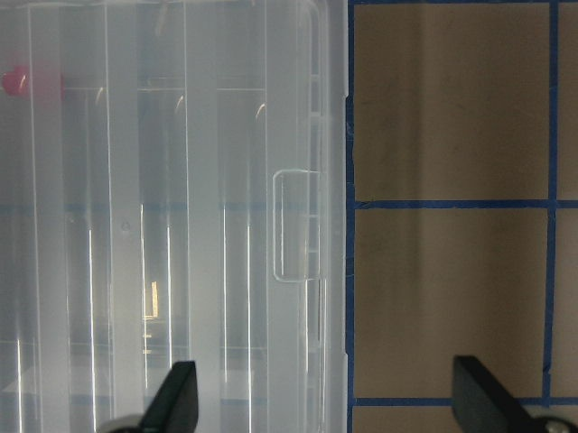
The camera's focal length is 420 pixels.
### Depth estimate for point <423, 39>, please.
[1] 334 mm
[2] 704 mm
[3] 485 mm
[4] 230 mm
3

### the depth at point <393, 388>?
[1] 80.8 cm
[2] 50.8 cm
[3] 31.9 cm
2

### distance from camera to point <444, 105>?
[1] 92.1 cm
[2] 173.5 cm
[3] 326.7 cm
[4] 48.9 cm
4

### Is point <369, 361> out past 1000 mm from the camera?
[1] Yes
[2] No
2

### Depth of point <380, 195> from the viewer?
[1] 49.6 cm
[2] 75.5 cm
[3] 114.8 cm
1

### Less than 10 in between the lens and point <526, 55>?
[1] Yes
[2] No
2

